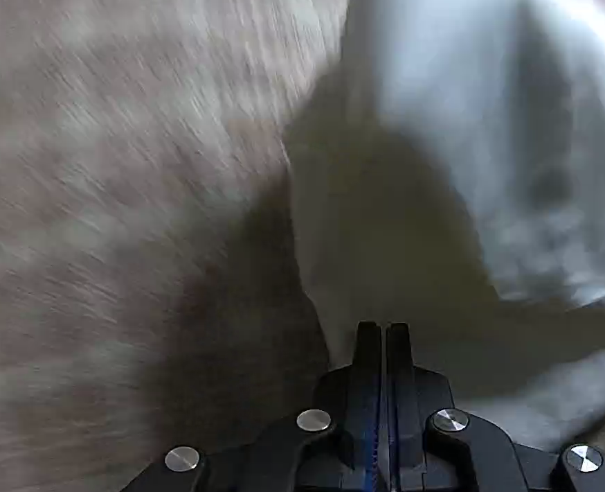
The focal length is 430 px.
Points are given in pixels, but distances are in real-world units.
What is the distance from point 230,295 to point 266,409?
41mm

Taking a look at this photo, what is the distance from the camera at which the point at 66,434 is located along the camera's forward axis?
0.12m

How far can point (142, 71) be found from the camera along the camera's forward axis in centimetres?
14.9

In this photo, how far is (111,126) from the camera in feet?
0.47

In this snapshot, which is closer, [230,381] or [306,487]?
[306,487]

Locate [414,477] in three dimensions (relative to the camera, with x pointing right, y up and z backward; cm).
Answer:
(1.8, -4.1, -6.5)

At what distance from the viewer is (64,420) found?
120 millimetres

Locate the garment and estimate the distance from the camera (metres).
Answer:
(504, 141), 0.099 metres

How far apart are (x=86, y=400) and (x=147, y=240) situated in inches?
2.32

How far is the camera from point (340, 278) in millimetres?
127

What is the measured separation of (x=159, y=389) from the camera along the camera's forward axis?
0.13m

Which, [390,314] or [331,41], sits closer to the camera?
[390,314]

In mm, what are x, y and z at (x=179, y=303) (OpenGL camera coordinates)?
(-42, -19, -139)

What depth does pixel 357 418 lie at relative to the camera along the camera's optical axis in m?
0.08

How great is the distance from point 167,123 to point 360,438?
125 millimetres

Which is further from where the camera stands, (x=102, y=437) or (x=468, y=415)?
(x=102, y=437)

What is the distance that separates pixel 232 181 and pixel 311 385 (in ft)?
0.25

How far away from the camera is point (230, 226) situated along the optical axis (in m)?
0.15
